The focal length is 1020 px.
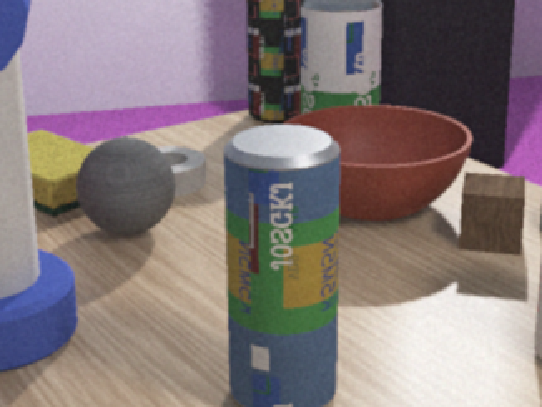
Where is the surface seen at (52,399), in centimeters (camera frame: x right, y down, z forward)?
(-10.9, 9.8, 51.3)

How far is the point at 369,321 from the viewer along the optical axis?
58.6cm

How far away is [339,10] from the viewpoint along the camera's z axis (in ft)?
2.633

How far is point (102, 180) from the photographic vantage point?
25.92 inches

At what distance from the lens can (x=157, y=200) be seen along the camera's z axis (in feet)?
2.191

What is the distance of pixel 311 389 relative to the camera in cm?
49.1

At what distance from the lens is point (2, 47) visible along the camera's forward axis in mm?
476

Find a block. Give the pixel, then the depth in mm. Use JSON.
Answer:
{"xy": [492, 213], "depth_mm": 658}

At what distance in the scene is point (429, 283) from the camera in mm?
629

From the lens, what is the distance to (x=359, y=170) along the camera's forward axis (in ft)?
2.177

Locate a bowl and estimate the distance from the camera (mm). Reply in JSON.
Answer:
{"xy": [391, 145], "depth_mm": 782}

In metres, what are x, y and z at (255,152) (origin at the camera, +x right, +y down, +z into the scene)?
(-0.007, -0.023, 0.452)

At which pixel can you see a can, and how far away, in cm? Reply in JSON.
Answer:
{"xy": [281, 269], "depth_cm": 46.3}
